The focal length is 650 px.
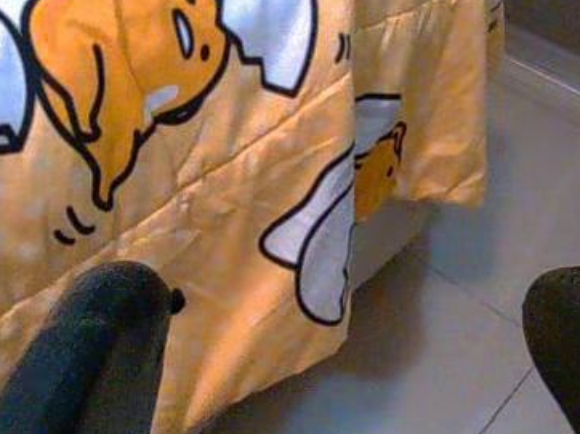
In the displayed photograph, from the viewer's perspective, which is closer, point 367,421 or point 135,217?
point 135,217

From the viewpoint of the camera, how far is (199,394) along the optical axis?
0.55m

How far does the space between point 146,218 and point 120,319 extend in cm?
36.4

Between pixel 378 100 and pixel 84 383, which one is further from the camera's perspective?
pixel 378 100

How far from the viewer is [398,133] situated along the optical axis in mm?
650

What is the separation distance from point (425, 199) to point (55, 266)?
430 mm

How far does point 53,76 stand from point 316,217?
21.6 centimetres

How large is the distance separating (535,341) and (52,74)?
350 millimetres

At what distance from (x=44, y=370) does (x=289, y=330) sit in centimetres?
48.2

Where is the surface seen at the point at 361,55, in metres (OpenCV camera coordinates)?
(0.059, -0.134, 0.545)

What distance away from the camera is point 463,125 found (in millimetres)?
681

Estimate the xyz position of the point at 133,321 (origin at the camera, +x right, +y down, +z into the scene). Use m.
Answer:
(-0.021, 0.014, 0.088)

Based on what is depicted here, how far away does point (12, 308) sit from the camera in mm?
403

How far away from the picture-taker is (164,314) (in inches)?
4.11

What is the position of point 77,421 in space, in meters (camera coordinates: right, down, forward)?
(-0.021, 0.021, 0.065)

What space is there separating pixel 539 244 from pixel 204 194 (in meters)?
0.69

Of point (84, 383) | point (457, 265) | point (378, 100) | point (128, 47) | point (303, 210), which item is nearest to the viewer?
point (84, 383)

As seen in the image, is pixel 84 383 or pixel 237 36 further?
pixel 237 36

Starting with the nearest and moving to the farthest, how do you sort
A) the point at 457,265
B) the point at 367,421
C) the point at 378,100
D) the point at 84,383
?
the point at 84,383, the point at 378,100, the point at 367,421, the point at 457,265

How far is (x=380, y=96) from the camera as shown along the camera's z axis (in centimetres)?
59.3

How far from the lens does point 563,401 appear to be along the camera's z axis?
3.73 inches

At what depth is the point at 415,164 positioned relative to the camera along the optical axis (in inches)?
27.09

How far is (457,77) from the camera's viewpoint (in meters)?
0.66
